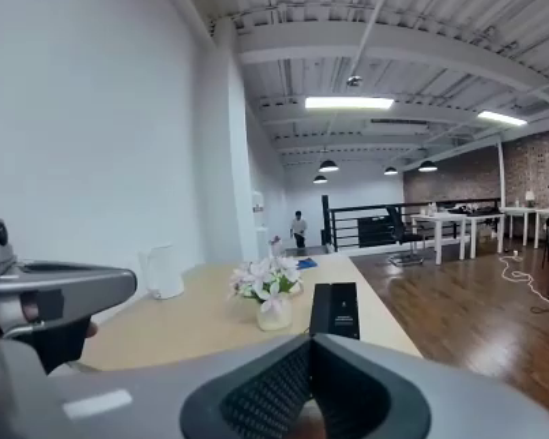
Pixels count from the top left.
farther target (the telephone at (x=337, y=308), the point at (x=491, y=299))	The point at (x=491, y=299).
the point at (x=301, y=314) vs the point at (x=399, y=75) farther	The point at (x=399, y=75).
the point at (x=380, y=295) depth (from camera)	1.98 m.
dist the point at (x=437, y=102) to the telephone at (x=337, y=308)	4.65 m.
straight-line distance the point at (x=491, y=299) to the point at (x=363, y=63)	3.26 m.
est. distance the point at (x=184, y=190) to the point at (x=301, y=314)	1.16 m.
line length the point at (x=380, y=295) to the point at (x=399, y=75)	3.17 m.
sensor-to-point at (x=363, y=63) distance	2.25 m.
